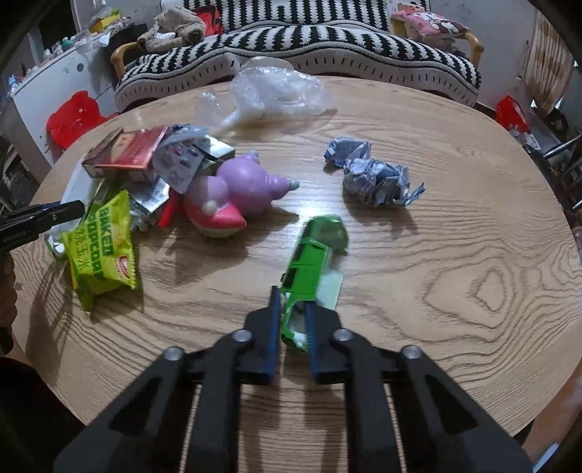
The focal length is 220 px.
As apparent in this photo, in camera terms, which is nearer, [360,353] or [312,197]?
[360,353]

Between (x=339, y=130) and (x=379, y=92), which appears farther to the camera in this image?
(x=379, y=92)

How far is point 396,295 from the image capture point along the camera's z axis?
0.13m

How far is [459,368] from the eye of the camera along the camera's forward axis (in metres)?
0.10

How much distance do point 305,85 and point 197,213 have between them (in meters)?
0.19

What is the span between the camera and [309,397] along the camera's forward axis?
4.12 inches

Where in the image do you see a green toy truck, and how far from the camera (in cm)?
(312, 255), 12.0 cm

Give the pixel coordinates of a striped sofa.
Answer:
(309, 40)

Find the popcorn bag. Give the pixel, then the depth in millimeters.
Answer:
[103, 247], 121 millimeters

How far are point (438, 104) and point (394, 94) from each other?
90mm

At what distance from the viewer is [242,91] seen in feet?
0.65

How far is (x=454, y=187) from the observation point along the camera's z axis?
0.587 feet

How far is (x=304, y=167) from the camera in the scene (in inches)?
7.70

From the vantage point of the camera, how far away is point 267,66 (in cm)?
21.1

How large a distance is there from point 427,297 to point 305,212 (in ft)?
0.36

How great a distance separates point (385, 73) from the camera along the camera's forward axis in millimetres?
587

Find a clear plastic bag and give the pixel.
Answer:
(272, 95)

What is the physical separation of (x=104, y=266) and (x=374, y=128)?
29.8 centimetres

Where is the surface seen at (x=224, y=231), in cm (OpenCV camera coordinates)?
(-4.4, -0.4, 14.2)

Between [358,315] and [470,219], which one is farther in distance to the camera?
[470,219]

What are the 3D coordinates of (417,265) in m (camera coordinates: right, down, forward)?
(0.090, 0.020, 0.142)
